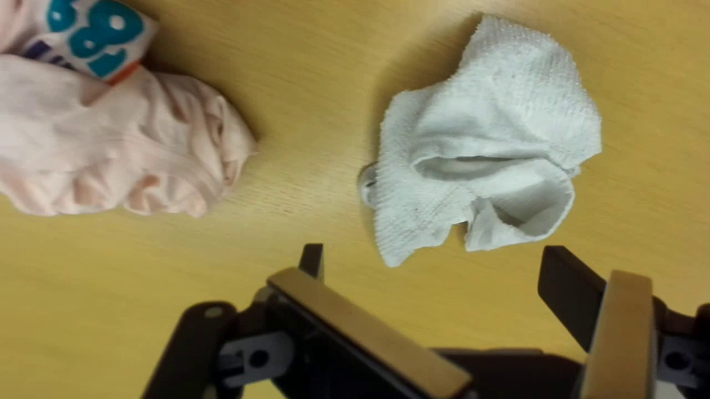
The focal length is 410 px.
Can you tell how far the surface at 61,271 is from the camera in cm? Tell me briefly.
I'd say 42.7 cm.
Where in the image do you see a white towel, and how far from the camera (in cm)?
500,111, 29.4 cm
